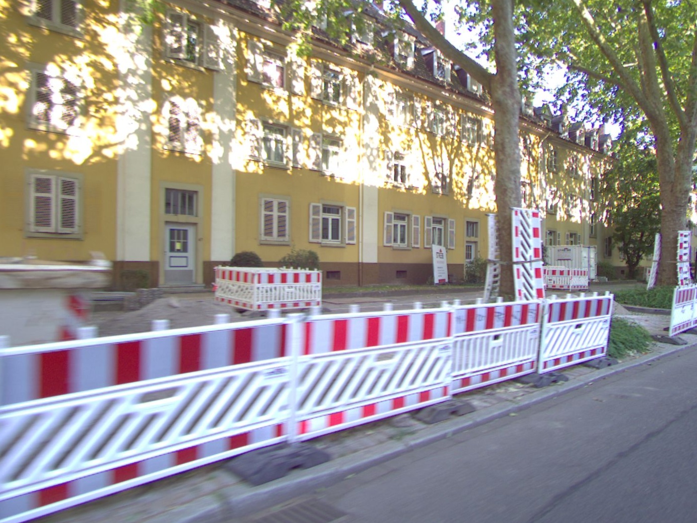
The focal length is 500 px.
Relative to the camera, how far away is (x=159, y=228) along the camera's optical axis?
16.4 m

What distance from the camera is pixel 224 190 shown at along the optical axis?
58.9 ft

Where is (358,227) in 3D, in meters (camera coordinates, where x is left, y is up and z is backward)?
(-0.43, 1.50, -22.64)

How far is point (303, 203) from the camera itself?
67.5 feet

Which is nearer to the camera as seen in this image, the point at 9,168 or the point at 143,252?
the point at 9,168

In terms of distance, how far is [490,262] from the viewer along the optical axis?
397 inches

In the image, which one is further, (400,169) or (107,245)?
(400,169)

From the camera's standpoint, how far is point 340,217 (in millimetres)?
22143

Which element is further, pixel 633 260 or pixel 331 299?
pixel 633 260

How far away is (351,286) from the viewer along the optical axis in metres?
19.9

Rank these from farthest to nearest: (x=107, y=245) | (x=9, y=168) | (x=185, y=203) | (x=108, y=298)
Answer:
1. (x=185, y=203)
2. (x=107, y=245)
3. (x=9, y=168)
4. (x=108, y=298)

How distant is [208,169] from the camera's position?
17.6m

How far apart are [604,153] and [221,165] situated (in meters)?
34.8

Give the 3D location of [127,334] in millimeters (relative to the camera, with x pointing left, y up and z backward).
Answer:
(2175, -685, -4838)

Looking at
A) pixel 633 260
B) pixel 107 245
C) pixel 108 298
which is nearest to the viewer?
pixel 108 298

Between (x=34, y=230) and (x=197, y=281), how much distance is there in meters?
5.18

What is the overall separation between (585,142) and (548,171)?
5922mm

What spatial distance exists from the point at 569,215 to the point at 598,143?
32.4 feet

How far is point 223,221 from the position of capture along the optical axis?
58.9 feet

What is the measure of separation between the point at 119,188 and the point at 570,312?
1378 centimetres

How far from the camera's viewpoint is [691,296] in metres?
11.3

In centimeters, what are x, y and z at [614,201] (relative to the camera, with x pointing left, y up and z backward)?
(-2294, 502, -4358)

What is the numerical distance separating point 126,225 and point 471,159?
64.2 feet
